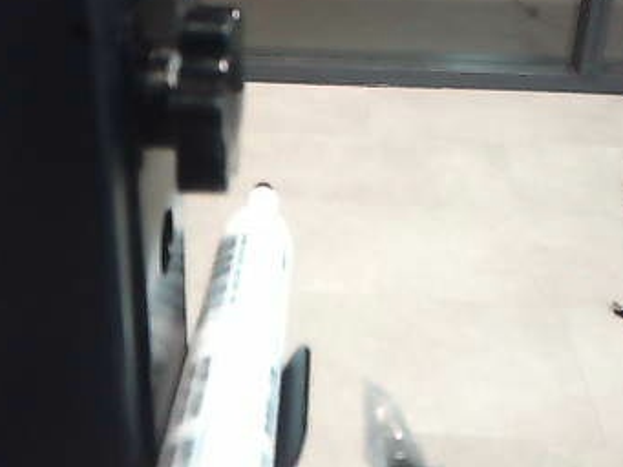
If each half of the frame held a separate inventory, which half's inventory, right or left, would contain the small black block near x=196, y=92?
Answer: left
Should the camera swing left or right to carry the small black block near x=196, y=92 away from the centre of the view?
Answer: right
